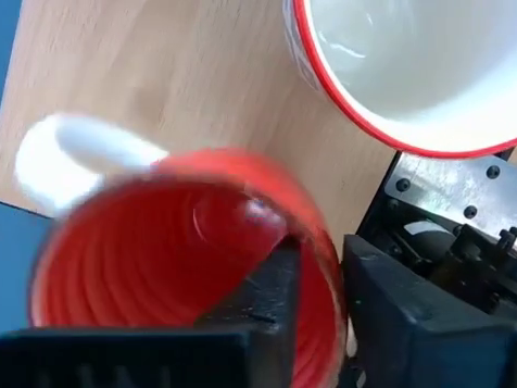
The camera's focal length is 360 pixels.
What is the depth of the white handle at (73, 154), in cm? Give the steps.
Real size ≈ 6.4 cm
Edge pixels: (19, 185), (123, 128)
Size in pixels = √((123 - 19)² + (185 - 128)²) = 119 px
Distance from the camera = focal length × real size / size in pixels = 360 × 6.4 / 119 = 19.4 cm
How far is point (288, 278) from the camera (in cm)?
7.7
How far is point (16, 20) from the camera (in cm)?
17.2
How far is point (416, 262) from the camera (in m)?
0.19
